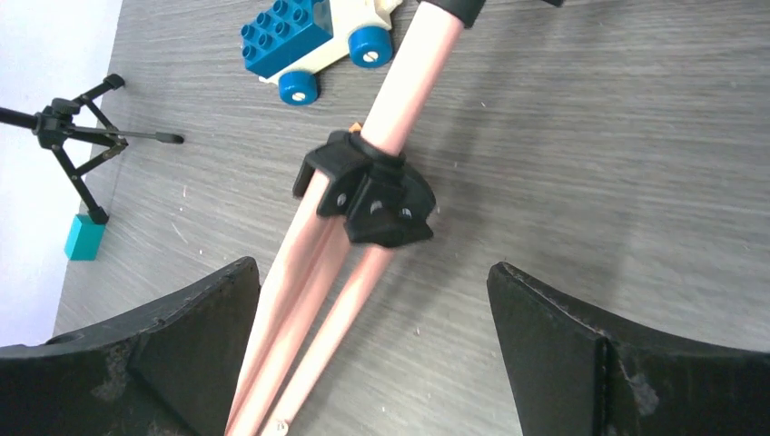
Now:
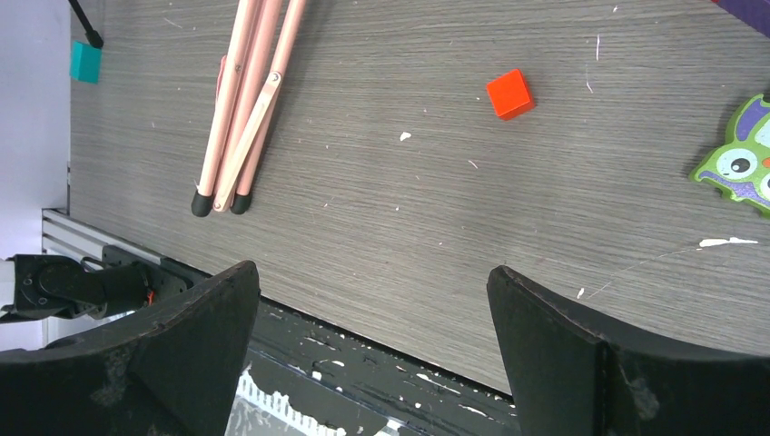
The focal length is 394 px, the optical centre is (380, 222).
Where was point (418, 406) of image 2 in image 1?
out of view
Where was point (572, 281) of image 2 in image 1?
out of view
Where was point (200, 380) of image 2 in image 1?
on the gripper
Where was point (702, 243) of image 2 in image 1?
out of view
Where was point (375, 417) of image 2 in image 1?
out of view
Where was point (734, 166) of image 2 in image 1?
out of view
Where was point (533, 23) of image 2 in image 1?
out of view
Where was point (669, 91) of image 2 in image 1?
out of view
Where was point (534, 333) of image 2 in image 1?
on the gripper
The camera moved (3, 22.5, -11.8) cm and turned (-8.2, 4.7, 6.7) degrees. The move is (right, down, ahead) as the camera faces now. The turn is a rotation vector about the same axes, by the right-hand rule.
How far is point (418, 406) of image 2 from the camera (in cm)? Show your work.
In image 1: out of view, so can't triangulate
Depth: about 35.3 cm
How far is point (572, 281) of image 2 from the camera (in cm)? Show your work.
In image 1: out of view, so can't triangulate
Depth: about 28.4 cm
